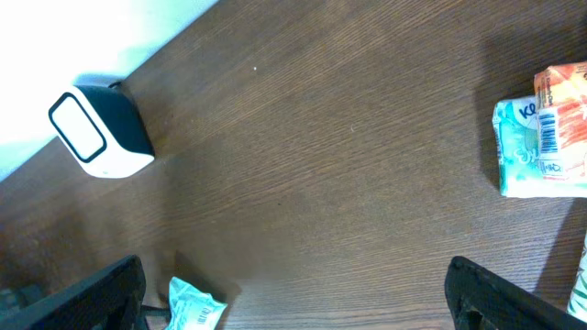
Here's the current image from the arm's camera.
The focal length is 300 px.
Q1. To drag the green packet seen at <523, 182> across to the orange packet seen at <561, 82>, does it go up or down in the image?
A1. Up

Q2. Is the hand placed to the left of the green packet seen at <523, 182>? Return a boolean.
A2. True

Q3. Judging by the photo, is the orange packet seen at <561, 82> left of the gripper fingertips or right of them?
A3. Right

